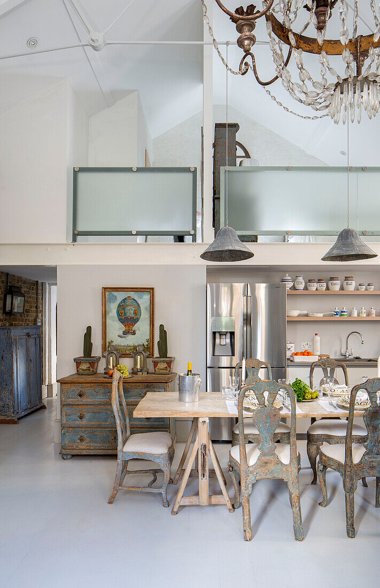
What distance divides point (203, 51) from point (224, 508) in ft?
17.3

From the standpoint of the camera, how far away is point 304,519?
10.2 feet

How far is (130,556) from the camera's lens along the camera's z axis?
261cm

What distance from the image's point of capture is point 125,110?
6.36m

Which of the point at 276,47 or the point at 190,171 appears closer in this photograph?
the point at 276,47

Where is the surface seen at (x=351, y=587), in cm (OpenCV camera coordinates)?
(89, 161, 231)

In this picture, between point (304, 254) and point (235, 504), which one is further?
point (304, 254)

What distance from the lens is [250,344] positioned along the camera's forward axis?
4.99 meters

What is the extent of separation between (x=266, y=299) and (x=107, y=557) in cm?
321

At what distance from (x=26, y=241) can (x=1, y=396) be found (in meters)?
2.52

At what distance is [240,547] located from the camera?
2.73 metres

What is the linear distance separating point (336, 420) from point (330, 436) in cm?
43

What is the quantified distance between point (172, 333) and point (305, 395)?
6.67ft

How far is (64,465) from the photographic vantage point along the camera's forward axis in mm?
4293

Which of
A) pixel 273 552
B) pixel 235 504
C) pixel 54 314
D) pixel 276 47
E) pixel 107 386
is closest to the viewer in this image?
pixel 276 47

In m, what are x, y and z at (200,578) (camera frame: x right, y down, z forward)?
(0.06, 1.62, 2.41)

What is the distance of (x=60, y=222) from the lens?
16.5 ft

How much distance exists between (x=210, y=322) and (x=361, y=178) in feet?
8.04

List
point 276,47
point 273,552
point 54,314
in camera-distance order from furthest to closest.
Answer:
point 54,314
point 273,552
point 276,47

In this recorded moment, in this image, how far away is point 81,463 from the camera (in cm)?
434

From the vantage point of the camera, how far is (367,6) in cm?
457

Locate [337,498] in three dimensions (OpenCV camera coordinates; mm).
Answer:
(1218, 1688, 3484)

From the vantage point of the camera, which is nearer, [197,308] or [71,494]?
[71,494]
